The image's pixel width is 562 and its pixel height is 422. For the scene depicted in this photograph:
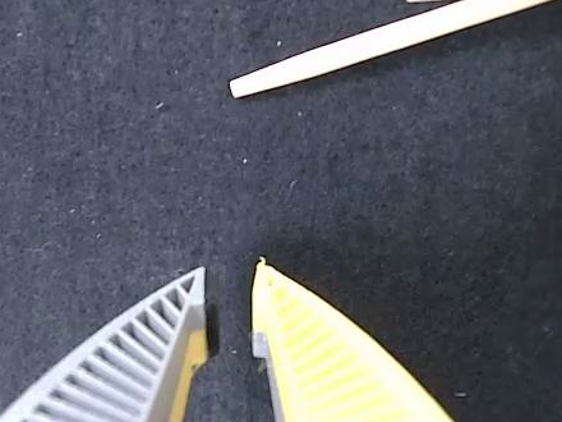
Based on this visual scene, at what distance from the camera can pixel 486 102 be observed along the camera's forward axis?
0.127 m

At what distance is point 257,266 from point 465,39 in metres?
0.067

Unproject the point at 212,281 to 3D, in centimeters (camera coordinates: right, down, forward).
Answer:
(-1.6, 1.7, 13.5)

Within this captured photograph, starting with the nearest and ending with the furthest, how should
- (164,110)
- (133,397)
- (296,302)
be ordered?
(133,397) → (296,302) → (164,110)

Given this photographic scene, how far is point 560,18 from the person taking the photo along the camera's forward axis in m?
0.125

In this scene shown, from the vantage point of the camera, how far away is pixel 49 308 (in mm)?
141

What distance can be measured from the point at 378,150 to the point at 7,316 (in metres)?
0.099

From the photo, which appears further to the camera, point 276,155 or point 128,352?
point 276,155

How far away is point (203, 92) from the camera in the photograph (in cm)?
13.6

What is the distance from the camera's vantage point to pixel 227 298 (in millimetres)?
135

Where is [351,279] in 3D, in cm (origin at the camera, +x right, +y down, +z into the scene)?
(1.6, 1.5, 13.1)

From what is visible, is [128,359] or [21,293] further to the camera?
[21,293]

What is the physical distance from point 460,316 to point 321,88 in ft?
0.190

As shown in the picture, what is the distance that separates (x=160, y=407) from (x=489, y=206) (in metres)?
0.079

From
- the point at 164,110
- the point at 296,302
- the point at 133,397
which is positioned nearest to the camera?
the point at 133,397

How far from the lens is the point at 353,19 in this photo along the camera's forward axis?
131mm

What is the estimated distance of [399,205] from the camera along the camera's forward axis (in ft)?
0.425

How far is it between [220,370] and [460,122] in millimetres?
77

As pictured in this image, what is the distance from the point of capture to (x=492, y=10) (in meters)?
0.125

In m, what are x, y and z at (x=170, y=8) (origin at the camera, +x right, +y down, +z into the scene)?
(-0.026, -0.049, 0.137)

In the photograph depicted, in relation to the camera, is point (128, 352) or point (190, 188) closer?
point (128, 352)

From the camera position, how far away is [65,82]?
141 mm

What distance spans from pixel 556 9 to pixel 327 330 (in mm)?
83
